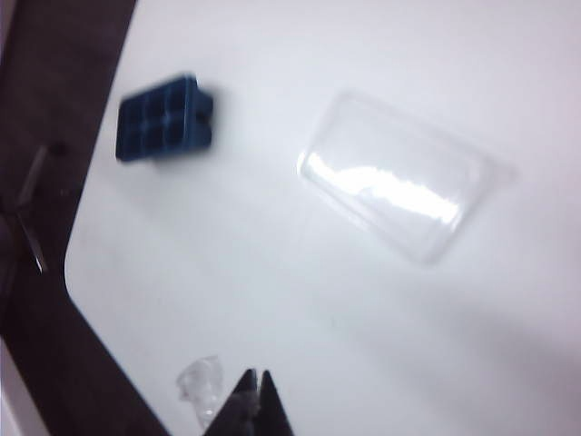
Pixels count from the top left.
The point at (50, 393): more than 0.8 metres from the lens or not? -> Yes
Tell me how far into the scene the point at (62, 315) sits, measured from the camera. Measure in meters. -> Around 1.85 metres
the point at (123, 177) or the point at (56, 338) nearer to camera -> The point at (123, 177)
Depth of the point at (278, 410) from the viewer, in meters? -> Around 0.08 metres
